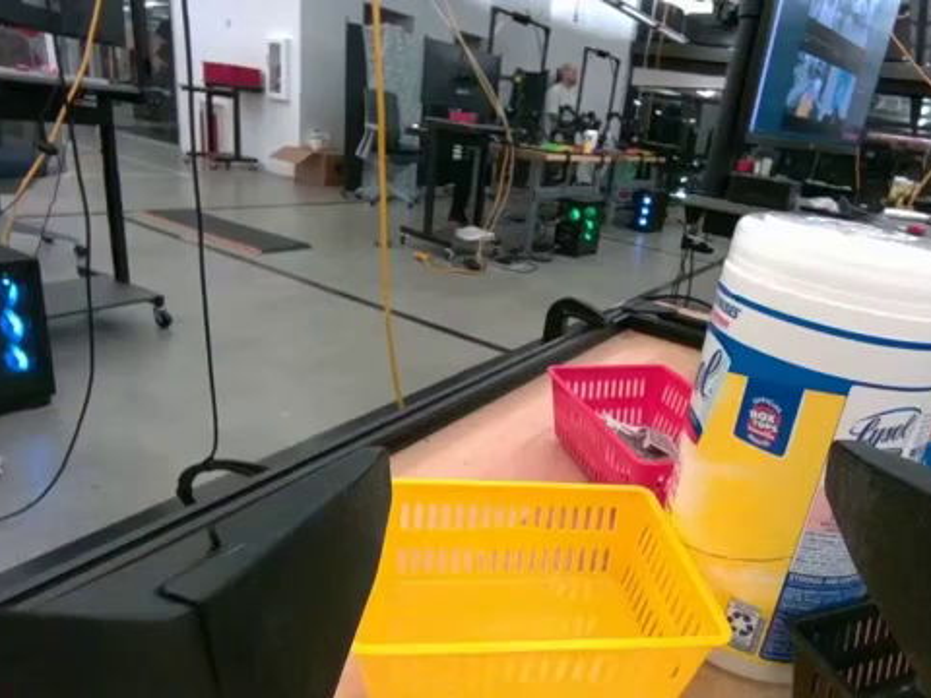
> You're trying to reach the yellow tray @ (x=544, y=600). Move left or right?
For the yellow tray @ (x=544, y=600), it's left.
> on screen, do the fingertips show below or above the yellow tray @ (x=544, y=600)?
The fingertips appear above the yellow tray @ (x=544, y=600) in the picture.
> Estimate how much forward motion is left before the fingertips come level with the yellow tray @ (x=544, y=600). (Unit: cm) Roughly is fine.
17 cm.
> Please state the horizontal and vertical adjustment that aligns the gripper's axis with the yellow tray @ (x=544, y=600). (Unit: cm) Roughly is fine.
It's 1 cm to the left and 18 cm down in the gripper's frame.
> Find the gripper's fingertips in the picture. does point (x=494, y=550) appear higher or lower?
In the picture, point (x=494, y=550) appears lower than the gripper's fingertips.
